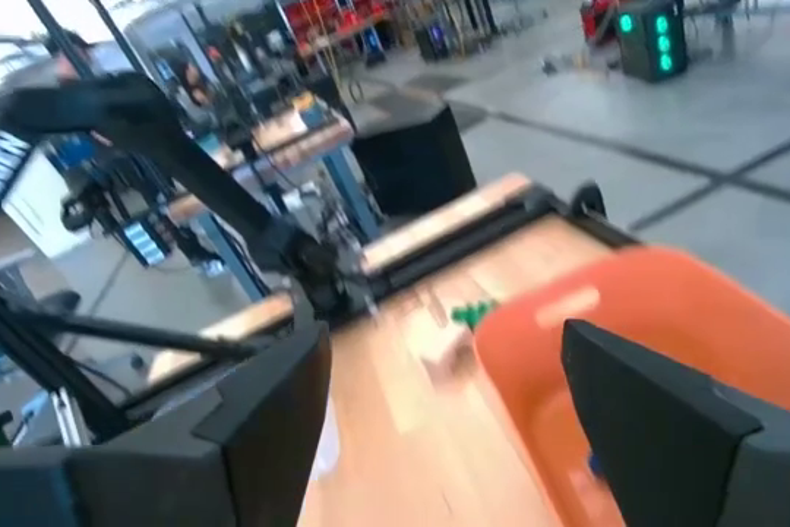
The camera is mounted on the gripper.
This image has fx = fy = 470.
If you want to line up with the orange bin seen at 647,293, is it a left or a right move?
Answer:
Right.
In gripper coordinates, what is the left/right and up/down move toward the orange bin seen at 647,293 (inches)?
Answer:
7.3 in to the right, then 4.2 in down.
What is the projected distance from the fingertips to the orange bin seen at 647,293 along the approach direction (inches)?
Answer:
About 10.2 in.
